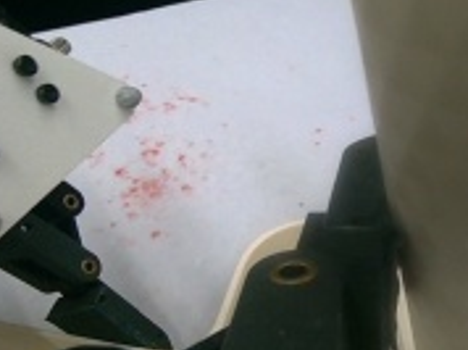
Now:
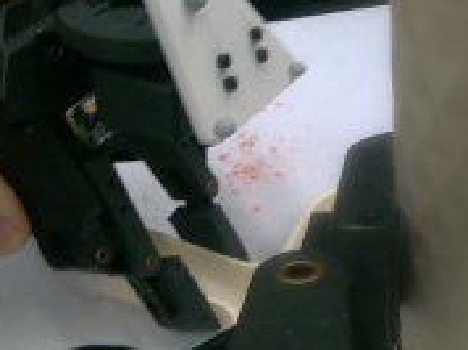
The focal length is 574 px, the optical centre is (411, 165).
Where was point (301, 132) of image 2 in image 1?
[216, 133]
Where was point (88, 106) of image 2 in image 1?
out of view
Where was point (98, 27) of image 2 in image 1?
out of view
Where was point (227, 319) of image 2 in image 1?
out of view
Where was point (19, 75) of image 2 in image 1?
out of view
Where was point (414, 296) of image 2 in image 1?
on the gripper
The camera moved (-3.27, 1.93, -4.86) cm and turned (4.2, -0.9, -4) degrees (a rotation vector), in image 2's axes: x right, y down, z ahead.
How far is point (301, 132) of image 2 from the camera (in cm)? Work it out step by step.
Same point in image 1: (216, 133)
Lens distortion: small
Corrected for the turn = (216, 133) rotated by (-4.2, 0.9, 4) degrees = (228, 162)
Shift in x = 228 − 301 = -73 px
Pixels from centre = 228 − 411 = -183 px
Depth = (focal length × move right − pixels from centre × move ahead) / shift = (574 × (-3.27) − (-183) × (-4.86)) / (-73) = (-1876.98 − 889.38) / (-73) = -2766.36 / (-73) = 37.9 cm
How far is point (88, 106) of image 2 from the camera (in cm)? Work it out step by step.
Same point in image 1: out of view, so can't triangulate
Depth by eye ≈ 17.8 cm
